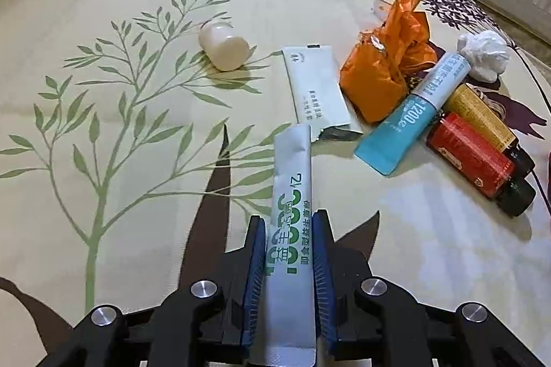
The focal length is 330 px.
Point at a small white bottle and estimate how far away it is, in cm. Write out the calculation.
Location: (224, 43)
Opposite edges: (209, 58), (235, 33)
Size in the image = sqrt((235 - 209)^2 + (58 - 33)^2) = 36 px
True size ≈ 2.3 cm
Depth = focal length * true size / size in the image = 330 * 2.3 / 36 = 21.1 cm
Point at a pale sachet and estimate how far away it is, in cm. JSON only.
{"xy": [316, 89], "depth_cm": 19.1}
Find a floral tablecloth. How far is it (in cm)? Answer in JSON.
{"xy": [69, 213], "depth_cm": 13.3}
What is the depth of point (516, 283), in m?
0.127
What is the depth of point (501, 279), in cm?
12.9
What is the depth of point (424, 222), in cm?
14.9
